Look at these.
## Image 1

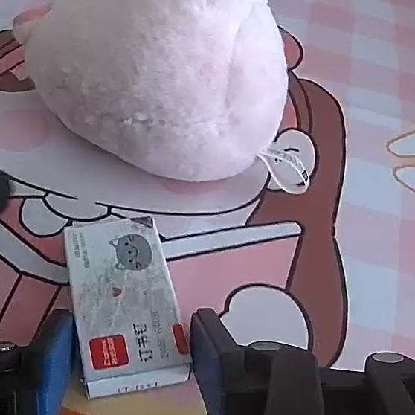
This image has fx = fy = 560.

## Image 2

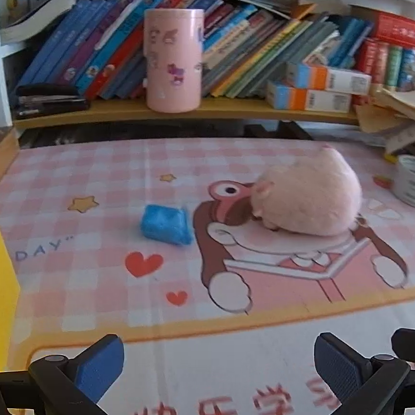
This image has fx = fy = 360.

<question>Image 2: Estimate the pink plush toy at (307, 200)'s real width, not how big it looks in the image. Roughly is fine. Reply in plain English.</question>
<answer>4 inches</answer>
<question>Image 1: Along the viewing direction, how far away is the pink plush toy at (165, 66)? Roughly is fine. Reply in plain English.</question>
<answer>That's 6 inches.</answer>
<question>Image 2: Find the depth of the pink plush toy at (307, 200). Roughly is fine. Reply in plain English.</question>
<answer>Estimated at 13 inches.</answer>
